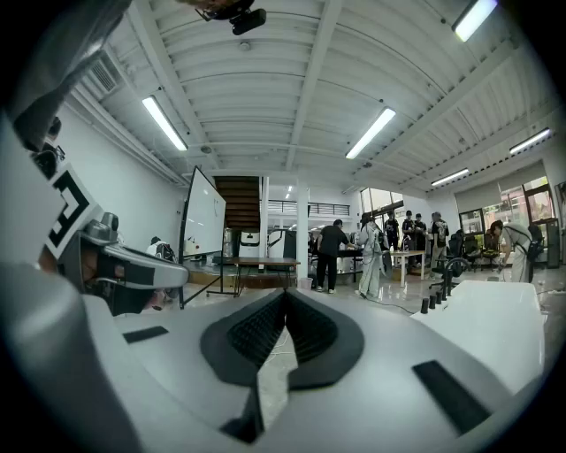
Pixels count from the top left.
* **viewer distance to the spot at (x=191, y=126):** 167 cm
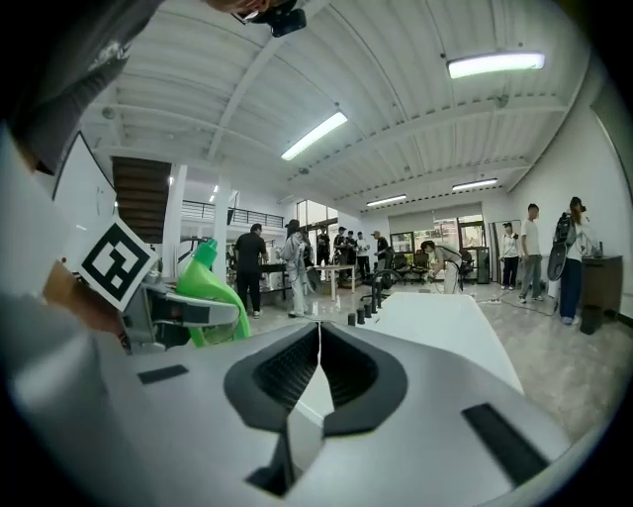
* **viewer distance to the spot at (x=394, y=154):** 249 cm
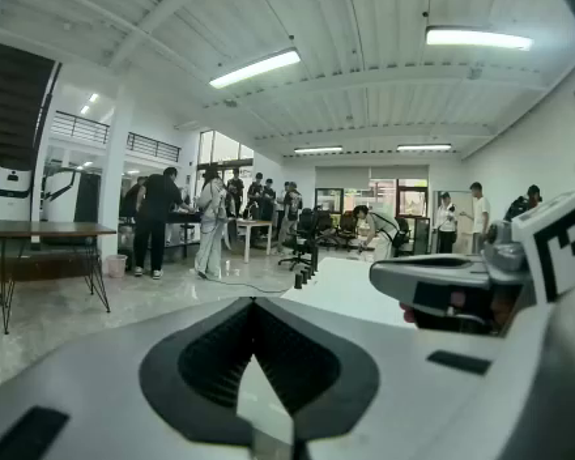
* **viewer distance to the spot at (x=85, y=180):** 181 cm
